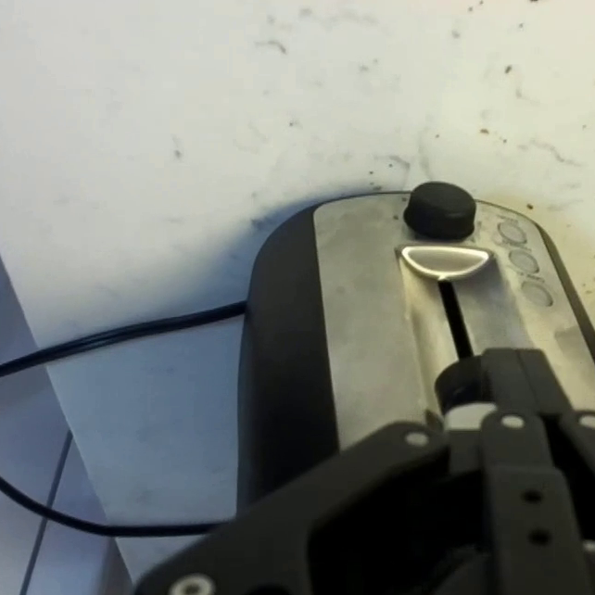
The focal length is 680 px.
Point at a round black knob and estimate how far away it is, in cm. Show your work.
Location: (439, 211)
Endpoints: (408, 205), (474, 216)
Size in the image = sqrt((474 - 408)^2 + (216 - 205)^2) = 67 px
True size ≈ 2.6 cm
Distance = focal length * true size / size in the image = 680 * 2.6 / 67 = 26.4 cm
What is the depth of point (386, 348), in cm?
22.3
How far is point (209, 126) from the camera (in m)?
0.281
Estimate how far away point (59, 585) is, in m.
0.531
